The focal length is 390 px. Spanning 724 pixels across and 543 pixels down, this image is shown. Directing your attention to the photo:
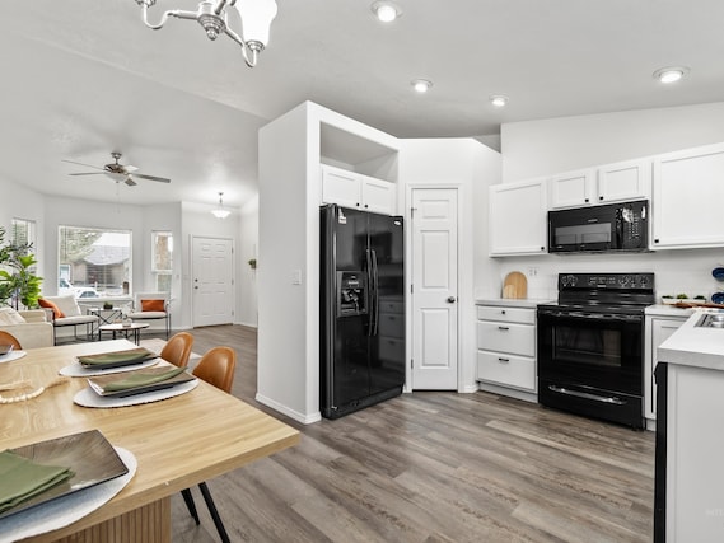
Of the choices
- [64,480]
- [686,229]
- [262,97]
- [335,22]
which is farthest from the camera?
[262,97]

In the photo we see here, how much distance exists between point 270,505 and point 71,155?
18.7 feet

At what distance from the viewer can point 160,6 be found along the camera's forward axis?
236cm

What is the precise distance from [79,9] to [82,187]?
17.9 feet

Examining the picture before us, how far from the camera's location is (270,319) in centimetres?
348

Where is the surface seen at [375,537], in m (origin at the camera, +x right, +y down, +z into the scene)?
(0.06, 1.18, 1.71)

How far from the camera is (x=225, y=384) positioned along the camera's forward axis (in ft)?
5.35

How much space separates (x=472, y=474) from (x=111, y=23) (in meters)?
3.61

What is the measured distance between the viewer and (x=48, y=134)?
4688 mm

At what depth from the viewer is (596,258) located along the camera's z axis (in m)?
3.56

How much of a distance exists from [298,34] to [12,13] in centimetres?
178

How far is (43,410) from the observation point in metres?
1.12

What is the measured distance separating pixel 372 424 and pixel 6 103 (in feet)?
15.8

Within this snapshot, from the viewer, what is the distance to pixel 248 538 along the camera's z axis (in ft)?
5.63

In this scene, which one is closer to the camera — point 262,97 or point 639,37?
point 639,37

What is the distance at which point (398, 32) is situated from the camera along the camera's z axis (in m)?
2.56

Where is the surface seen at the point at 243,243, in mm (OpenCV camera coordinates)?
(-2735, -646, 8954)

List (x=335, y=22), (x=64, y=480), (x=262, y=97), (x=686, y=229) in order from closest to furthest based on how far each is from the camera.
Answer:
(x=64, y=480) → (x=335, y=22) → (x=686, y=229) → (x=262, y=97)

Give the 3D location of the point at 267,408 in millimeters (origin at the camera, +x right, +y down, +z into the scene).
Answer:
(-827, 1207, 3400)

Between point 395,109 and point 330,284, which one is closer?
point 330,284

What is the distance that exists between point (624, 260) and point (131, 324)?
643 centimetres

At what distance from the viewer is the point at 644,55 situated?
272 cm
